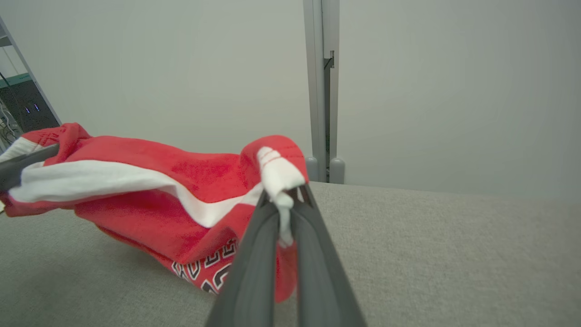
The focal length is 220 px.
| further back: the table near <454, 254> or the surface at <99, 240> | the surface at <99, 240> |
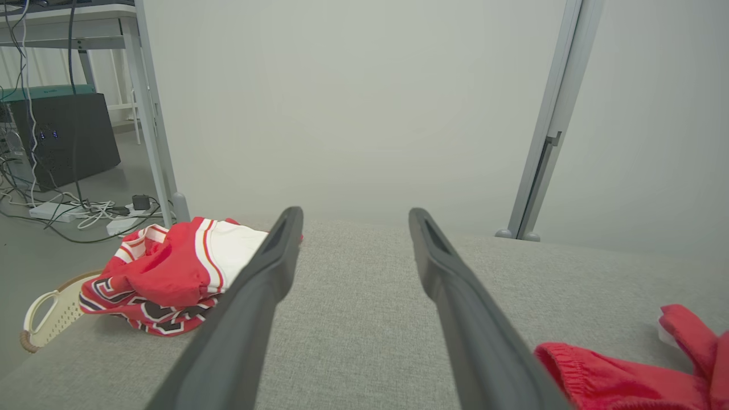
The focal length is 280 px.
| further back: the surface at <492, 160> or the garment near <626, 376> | the surface at <492, 160> |
